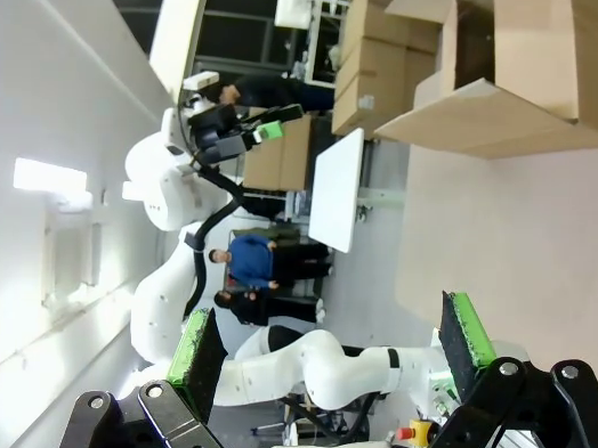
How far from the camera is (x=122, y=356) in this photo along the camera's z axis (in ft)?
12.879

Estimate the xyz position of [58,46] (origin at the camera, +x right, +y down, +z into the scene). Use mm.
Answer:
(-1506, -1093, 2120)

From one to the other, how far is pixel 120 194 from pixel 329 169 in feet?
7.254

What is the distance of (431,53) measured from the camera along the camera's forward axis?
282.8 centimetres

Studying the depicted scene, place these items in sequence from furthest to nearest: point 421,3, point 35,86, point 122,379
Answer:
point 122,379 → point 35,86 → point 421,3

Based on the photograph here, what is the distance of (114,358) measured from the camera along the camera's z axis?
3.649 m

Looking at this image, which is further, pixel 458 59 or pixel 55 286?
pixel 55 286

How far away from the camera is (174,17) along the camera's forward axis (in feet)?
15.412

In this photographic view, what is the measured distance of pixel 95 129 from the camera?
115.82 inches

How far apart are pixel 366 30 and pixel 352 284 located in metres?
2.505

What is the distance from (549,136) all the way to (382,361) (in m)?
0.639

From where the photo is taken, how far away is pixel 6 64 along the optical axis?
162.2cm

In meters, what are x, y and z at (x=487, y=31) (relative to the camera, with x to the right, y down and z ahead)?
(0.328, -0.337, 0.620)

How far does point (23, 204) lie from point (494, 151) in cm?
233.6

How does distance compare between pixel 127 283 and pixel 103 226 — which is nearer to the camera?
pixel 103 226

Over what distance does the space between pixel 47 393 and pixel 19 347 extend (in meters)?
0.436

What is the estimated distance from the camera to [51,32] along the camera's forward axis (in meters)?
1.997

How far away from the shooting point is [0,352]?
5.641 ft

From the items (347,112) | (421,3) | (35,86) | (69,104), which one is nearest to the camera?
(421,3)

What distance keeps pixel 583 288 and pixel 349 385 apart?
1.822 ft

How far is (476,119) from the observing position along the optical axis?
465mm

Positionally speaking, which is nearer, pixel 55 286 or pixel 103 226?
pixel 55 286

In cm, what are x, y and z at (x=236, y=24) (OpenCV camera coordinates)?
(-88.9, -278.5, 532.4)
